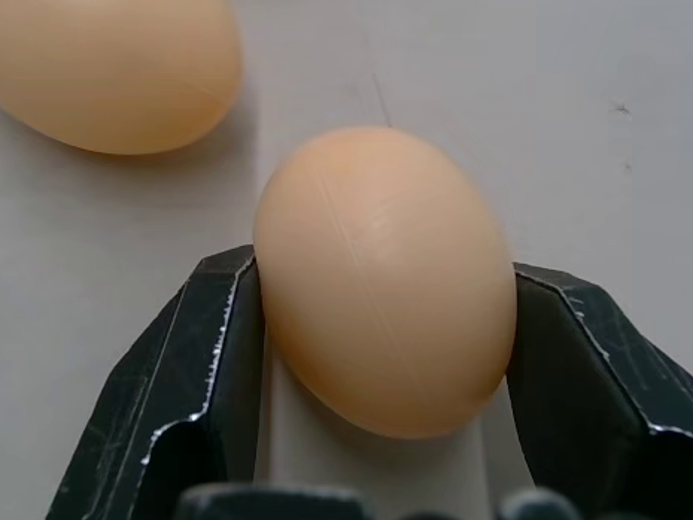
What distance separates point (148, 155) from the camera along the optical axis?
0.346 ft

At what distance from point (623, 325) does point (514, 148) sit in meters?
0.066

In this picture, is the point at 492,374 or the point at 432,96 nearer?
the point at 492,374

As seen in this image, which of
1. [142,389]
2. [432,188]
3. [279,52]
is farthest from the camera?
[279,52]

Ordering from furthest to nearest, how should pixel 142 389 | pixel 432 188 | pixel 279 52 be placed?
pixel 279 52
pixel 432 188
pixel 142 389

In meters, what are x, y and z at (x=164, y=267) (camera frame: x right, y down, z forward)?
(-0.031, 0.001, 0.098)

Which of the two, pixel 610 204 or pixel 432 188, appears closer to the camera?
pixel 432 188

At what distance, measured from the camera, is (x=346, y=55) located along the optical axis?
128 mm

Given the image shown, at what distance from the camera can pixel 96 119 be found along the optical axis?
0.280 feet

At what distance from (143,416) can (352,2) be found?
10.9cm

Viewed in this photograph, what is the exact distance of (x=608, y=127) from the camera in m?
0.135

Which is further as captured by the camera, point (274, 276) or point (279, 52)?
point (279, 52)

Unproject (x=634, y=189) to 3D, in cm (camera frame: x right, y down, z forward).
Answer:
(6.4, -1.6, 13.0)

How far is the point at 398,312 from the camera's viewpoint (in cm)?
7.5

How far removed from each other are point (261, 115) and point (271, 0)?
3.1 cm

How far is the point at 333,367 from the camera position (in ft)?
0.256

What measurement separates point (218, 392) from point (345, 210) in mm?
30

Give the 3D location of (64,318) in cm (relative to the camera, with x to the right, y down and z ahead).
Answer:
(-4.5, 0.9, 9.3)

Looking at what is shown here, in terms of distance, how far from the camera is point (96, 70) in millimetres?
81

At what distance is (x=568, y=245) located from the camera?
12.1 cm

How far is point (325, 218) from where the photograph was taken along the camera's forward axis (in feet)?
0.262

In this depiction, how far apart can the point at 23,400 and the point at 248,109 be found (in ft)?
0.211

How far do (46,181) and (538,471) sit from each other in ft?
0.301
